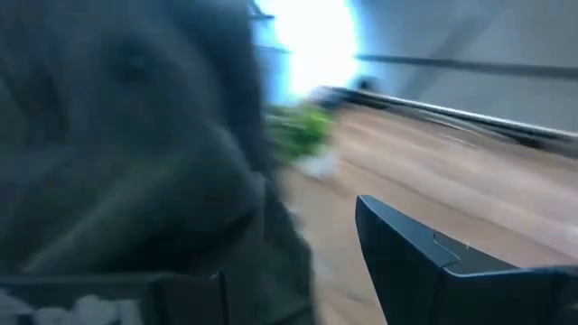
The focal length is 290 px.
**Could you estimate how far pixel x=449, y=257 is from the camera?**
Approximately 6.3 cm.

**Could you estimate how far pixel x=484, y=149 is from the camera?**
Approximately 44.9 cm.

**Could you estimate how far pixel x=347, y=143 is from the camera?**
Approximately 62.5 cm.

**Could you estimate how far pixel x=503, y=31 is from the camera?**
Approximately 182.9 cm.

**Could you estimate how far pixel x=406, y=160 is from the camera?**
Approximately 51.5 cm.

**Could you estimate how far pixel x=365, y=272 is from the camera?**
Approximately 42.5 cm.

